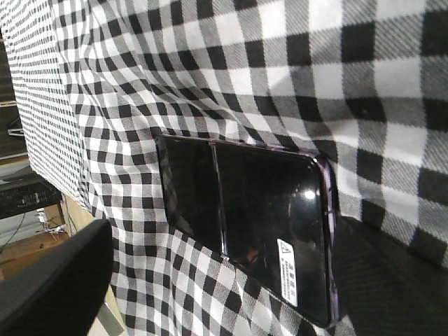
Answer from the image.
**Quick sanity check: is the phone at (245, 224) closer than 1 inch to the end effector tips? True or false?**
False

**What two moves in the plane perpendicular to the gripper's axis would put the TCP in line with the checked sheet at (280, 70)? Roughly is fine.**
1 inch to the right and 2 inches up.

